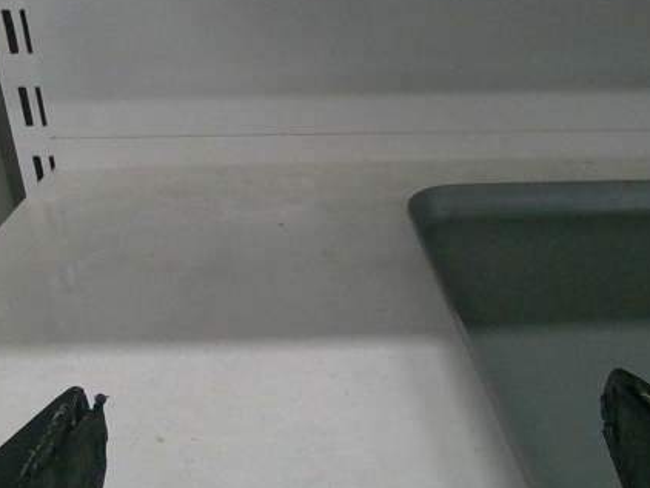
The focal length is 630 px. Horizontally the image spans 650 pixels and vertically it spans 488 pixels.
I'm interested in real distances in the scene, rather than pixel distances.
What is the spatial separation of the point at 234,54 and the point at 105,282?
19.4cm

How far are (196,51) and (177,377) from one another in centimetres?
25.7

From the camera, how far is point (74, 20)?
406 millimetres

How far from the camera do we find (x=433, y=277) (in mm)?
323

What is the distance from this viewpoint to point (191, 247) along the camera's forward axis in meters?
0.351

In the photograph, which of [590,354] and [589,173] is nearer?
[590,354]

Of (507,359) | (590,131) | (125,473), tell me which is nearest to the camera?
(125,473)

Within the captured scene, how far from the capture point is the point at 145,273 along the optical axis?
326mm

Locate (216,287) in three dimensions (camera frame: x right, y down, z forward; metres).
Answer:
(-0.057, 0.022, 0.315)

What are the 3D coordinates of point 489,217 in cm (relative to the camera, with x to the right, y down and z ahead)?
(9.6, -1.6, 37.3)

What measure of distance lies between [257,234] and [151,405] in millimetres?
148

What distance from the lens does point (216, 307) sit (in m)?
0.299

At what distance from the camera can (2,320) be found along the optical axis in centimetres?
28.6

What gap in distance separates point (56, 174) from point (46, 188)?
0.023m

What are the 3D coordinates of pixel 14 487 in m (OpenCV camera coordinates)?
(-0.037, 0.029, 0.071)

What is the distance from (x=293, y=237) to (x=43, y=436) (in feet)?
0.930

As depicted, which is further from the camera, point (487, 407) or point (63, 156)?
point (63, 156)

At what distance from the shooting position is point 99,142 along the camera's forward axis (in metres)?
0.444

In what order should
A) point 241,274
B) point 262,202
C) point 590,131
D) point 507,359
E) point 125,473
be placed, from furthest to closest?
point 590,131, point 262,202, point 241,274, point 507,359, point 125,473

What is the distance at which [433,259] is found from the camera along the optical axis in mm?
325

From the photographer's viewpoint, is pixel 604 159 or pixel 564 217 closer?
pixel 564 217

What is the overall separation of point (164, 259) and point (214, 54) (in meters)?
0.165

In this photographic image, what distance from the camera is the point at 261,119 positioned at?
44.9cm
